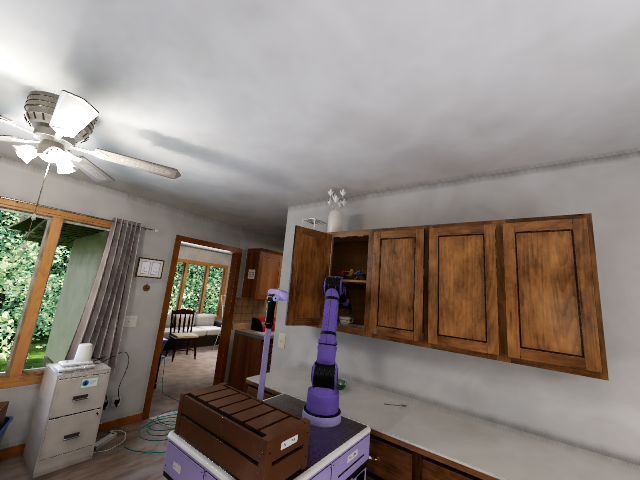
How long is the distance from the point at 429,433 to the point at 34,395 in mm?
3235

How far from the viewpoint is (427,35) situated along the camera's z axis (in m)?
0.941

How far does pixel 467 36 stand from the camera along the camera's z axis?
93.2cm

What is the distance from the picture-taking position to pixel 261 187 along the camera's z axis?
2500 millimetres

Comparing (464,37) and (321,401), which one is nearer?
(464,37)

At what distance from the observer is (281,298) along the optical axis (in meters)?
1.566

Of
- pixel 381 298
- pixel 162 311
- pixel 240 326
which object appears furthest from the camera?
pixel 240 326

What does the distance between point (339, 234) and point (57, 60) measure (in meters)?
1.768

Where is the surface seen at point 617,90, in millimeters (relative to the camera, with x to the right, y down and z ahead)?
(1184, -595, 1098)

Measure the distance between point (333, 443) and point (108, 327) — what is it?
9.104 ft

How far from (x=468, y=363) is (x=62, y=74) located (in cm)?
267.3

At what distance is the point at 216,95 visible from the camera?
4.373ft

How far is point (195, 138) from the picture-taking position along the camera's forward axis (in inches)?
68.85

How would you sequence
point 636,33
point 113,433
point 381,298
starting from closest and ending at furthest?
1. point 636,33
2. point 381,298
3. point 113,433

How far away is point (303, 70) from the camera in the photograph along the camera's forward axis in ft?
3.727

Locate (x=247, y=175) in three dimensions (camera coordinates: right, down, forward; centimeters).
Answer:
(-59.3, -52.8, 225.8)

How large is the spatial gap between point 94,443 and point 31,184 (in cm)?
233.0

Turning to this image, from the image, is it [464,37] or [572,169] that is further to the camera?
[572,169]

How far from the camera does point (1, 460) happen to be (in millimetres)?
2236

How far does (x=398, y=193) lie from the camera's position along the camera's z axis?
2.257m

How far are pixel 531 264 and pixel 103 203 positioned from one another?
3668 millimetres

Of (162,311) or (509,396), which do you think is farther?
(162,311)

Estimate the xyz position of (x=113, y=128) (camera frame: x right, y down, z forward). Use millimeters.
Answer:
(-1284, -693, 1716)
